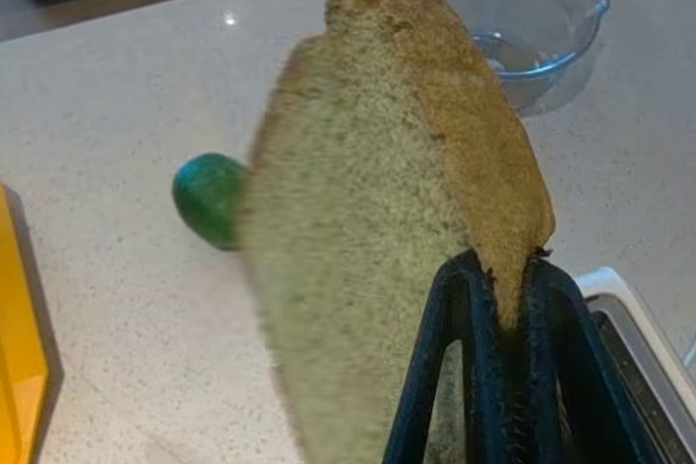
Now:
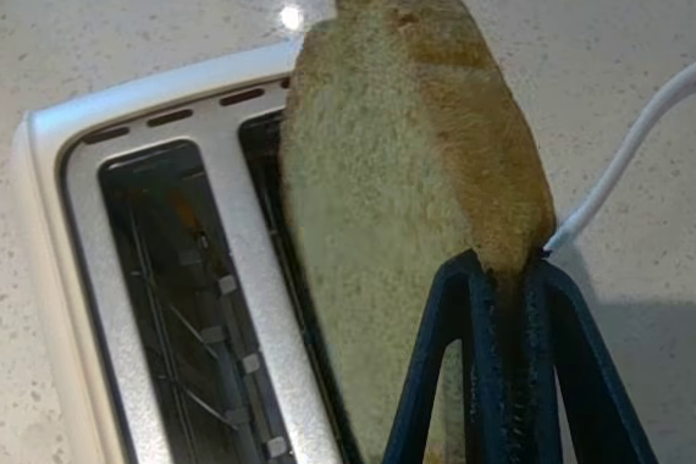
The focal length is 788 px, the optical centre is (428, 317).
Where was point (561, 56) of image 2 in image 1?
[655, 252]
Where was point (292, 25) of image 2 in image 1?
hidden
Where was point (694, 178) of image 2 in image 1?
out of view
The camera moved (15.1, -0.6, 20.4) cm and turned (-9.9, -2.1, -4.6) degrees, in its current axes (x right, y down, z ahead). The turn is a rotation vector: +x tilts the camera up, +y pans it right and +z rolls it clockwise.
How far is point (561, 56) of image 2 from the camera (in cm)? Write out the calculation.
Match in image 1: (655, 252)
Lens distortion: small
With the camera's turn undone = (655, 252) rotated by (9.9, 2.1, 4.6) degrees = (704, 131)
Disparity in x = 704 - 561 = 143 px
Pixels from centre = 704 - 428 = 276 px
Depth = (focal length * move right - pixels from centre * move ahead) / disparity = (788 * 15.1 - 276 * 20.4) / 143 = (11898.8 - 5630.4) / 143 = 6268.4 / 143 = 43.8 cm
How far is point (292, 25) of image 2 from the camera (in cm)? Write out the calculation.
Match in image 1: hidden, so can't triangulate
Depth by eye ~ 42.8 cm
